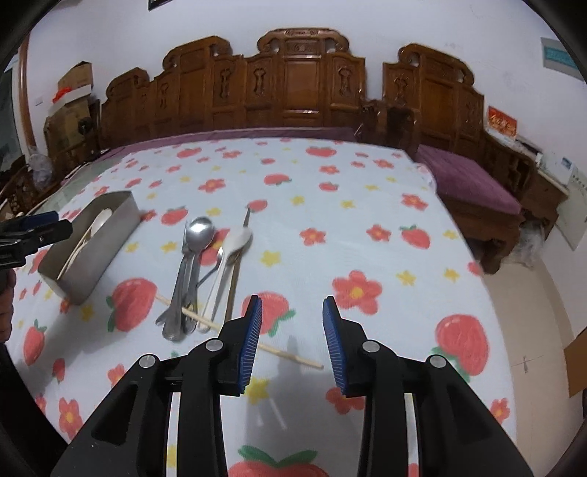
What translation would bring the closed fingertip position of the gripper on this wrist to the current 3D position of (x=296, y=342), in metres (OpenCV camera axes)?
(0.002, 0.049, 0.063)

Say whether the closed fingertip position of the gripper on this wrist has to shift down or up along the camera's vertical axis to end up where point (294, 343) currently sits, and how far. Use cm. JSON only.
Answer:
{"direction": "down", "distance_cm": 5.0}

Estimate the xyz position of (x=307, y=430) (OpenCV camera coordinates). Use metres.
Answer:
(0.012, 0.142, 0.133)

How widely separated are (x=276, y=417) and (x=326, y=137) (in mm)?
1098

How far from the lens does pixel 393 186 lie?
40.6cm

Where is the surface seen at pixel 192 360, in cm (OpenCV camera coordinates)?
(-3.3, 3.8, 6.4)

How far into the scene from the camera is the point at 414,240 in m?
0.292

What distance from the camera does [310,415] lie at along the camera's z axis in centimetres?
14.2

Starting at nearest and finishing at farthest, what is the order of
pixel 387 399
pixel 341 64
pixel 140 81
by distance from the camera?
pixel 387 399 → pixel 341 64 → pixel 140 81

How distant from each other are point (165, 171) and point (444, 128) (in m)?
1.404

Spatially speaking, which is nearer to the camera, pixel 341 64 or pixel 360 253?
pixel 360 253

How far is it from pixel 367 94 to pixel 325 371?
1363 millimetres

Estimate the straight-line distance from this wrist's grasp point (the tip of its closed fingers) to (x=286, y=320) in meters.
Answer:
0.087

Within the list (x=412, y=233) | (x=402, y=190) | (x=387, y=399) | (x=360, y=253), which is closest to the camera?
(x=387, y=399)

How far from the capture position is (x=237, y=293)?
232 mm

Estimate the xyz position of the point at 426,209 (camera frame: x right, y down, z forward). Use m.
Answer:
(0.242, -0.068, 0.351)

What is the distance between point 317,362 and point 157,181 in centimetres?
50.3

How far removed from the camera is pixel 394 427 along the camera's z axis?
40 millimetres

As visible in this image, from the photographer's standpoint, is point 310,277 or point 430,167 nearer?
point 310,277

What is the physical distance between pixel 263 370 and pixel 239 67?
1.465 metres

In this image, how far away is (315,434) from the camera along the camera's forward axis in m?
0.130

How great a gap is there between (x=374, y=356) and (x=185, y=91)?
1.643 meters

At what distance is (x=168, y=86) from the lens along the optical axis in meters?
1.075

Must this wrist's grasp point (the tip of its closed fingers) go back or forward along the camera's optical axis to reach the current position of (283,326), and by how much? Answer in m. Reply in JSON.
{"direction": "forward", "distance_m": 0.075}

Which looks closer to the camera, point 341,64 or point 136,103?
point 341,64

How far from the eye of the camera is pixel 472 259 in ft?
0.854

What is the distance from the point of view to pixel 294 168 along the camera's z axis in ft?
1.496
